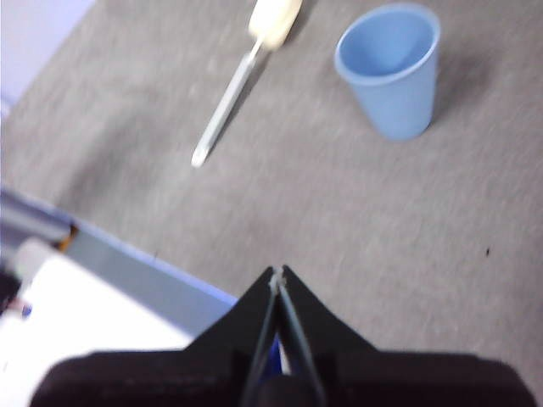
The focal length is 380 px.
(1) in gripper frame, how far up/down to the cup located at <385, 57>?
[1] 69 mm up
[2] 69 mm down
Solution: 1
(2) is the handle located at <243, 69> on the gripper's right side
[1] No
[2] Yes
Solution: 1
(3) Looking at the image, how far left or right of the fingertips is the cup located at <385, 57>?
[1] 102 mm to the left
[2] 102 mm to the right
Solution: 2
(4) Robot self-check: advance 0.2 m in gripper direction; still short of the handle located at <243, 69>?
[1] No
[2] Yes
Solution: 2
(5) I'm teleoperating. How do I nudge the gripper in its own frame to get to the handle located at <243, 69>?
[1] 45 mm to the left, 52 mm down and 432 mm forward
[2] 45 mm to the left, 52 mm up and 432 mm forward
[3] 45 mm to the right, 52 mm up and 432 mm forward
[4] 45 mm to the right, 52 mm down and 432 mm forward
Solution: 2
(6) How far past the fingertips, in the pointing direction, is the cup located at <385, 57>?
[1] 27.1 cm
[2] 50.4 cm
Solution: 1
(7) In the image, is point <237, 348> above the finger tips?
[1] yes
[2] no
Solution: 2
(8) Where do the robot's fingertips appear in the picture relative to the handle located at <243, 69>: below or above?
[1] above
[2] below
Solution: 2
